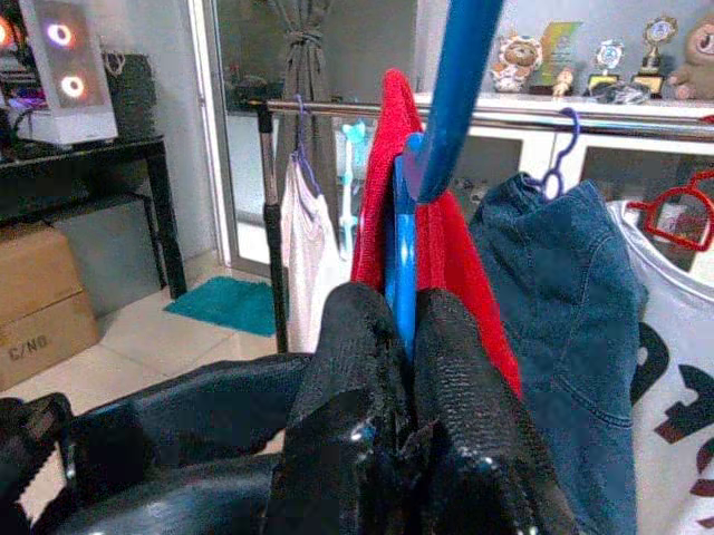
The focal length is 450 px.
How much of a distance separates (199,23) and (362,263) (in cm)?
173.9

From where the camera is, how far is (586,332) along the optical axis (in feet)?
1.45

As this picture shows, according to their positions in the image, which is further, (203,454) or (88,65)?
(88,65)

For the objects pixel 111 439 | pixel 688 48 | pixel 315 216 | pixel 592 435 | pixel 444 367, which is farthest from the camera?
pixel 688 48

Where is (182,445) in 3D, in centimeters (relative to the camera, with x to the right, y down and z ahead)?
(-5.3, 5.7, 13.9)

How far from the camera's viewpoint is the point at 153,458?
13.7 cm

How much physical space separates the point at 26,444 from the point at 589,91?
1187mm

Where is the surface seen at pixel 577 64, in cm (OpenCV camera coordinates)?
(53.2, -47.4, 104.4)

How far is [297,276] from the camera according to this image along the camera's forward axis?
77.8 centimetres

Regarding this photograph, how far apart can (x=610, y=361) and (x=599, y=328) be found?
0.03m

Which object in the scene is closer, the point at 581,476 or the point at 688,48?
the point at 581,476

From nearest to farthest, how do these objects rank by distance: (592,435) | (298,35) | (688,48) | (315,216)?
(592,435) < (315,216) < (688,48) < (298,35)

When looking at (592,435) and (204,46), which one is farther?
(204,46)

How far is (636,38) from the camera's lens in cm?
98.8

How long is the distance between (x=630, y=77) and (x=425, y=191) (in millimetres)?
1203

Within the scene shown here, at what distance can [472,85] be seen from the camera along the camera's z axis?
0.177 ft

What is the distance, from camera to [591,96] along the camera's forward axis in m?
1.00

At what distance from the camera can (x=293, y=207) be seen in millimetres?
735

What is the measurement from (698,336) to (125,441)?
0.51 m

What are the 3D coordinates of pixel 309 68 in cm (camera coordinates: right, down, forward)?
(-13.0, -58.6, 133.2)

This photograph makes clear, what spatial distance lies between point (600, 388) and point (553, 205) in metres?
0.18

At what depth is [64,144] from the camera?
4.127ft

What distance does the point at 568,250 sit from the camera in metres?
0.45
